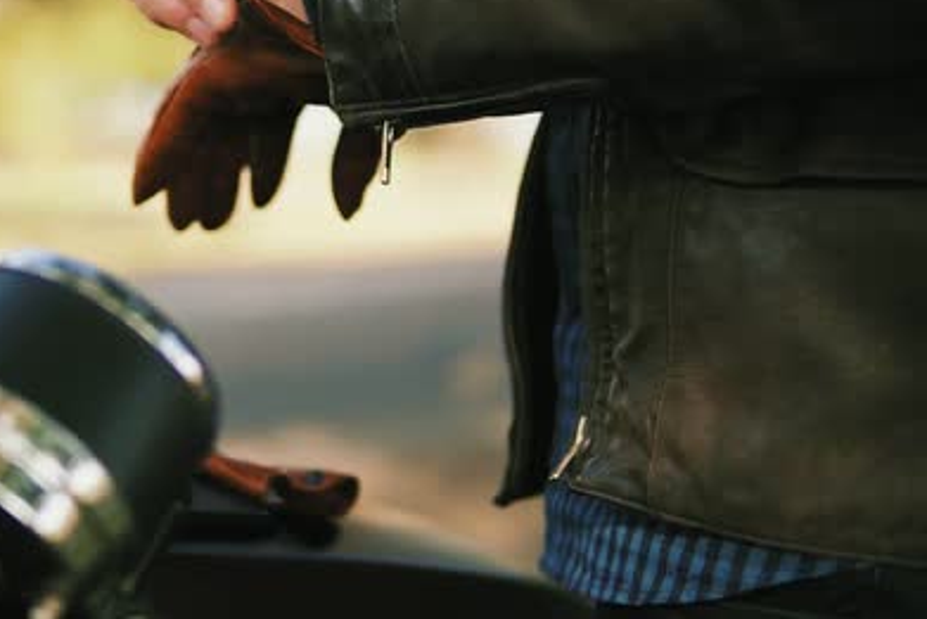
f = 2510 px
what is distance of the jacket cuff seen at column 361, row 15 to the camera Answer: ~4.9 feet
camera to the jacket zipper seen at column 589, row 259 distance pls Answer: ~5.1 feet
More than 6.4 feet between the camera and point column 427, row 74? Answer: nope
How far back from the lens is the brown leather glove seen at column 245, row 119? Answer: ~5.4 feet
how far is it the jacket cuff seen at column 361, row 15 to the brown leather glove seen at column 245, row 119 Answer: ~0.6 feet
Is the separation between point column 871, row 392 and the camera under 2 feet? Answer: nope
